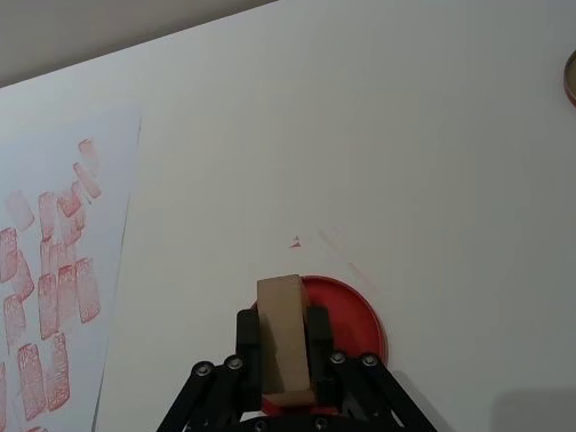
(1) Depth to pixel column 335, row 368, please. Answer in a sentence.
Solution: Along the camera's viewing axis, pixel column 335, row 368 is 0.150 meters out.
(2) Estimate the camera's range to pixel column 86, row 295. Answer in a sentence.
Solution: Pixel column 86, row 295 lies at roughly 0.243 meters from the camera.
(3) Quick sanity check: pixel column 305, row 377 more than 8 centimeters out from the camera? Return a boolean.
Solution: True
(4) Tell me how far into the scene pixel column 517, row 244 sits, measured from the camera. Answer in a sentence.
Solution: From where the picture was taken, pixel column 517, row 244 is about 0.196 meters away.
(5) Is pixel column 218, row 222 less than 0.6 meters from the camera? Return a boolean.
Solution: True
